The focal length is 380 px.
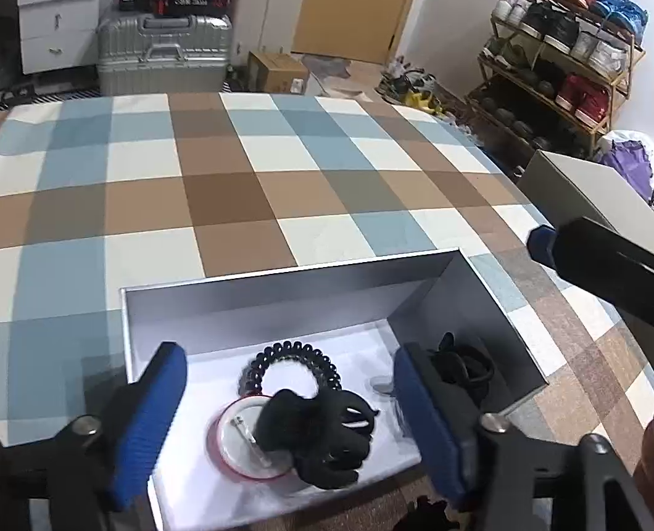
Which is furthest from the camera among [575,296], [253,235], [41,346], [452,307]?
[575,296]

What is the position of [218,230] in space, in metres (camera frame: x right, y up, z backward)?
(-0.076, 0.025, -0.261)

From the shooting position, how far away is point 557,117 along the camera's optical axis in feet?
4.24

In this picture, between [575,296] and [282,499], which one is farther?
[575,296]

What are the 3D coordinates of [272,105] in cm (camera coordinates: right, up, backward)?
(-6.2, 19.1, -42.1)

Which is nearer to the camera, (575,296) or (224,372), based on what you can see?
(224,372)

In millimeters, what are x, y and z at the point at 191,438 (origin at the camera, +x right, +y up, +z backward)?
(-63, -84, -160)

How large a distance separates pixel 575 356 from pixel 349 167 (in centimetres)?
28.0

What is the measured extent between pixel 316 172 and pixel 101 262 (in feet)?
0.68

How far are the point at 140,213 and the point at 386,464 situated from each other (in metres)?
0.23

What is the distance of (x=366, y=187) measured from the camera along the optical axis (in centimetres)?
34.9

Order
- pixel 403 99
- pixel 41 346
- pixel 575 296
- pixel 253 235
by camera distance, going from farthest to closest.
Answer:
pixel 403 99 > pixel 575 296 > pixel 253 235 > pixel 41 346

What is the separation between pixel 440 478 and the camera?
0.234 ft

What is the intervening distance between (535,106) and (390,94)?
2.312ft

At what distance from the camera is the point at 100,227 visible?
23.0 cm

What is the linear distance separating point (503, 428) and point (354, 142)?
0.38 meters

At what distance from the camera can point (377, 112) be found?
0.49 meters

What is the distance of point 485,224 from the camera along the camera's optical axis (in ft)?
1.21

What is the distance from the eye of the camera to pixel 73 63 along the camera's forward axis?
3.606 feet

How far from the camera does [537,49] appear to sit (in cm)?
122.4

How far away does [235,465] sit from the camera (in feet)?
0.51

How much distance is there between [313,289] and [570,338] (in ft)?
0.84
